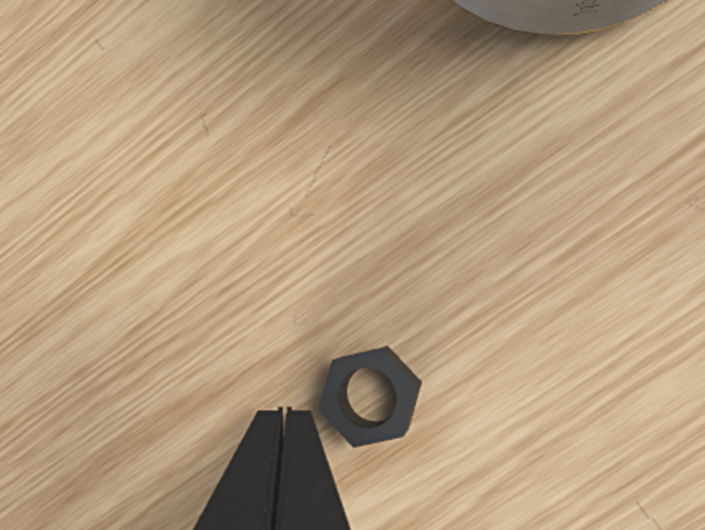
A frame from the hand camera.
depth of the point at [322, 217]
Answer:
0.172 m
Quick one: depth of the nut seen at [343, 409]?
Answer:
0.160 m
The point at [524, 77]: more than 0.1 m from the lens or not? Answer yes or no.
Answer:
yes
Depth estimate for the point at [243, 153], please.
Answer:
0.177 m
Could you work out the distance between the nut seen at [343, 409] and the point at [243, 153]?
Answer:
0.065 m
